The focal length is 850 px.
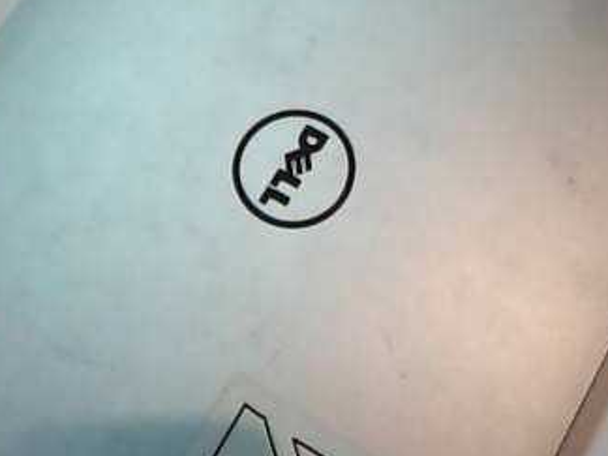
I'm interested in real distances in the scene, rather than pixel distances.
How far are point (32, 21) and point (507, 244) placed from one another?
177 mm

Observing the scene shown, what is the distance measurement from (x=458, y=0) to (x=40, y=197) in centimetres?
15.3

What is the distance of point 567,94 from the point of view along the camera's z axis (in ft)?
0.897

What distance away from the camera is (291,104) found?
281mm

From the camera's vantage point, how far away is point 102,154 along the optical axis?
0.930 feet

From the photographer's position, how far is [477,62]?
27.8 cm

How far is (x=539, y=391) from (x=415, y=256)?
55mm

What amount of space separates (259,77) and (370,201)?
5.7 cm

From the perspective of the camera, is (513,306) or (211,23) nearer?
(513,306)

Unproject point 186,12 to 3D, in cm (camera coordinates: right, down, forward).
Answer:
(-4.0, -7.4, 29.0)

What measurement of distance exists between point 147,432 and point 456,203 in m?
0.118

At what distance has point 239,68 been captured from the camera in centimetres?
28.5

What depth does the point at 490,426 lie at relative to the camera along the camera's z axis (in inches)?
10.12

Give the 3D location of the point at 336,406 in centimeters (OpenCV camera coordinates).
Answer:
(1.0, 5.4, 26.2)

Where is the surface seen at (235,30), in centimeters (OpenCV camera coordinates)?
(-2.3, -6.7, 28.7)

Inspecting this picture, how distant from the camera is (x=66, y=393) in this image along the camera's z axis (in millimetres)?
270

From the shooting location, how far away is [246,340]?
0.879ft

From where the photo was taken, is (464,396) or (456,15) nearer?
(464,396)

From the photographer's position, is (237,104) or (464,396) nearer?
(464,396)

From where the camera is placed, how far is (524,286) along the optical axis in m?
0.264

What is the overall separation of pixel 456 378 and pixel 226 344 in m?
0.071
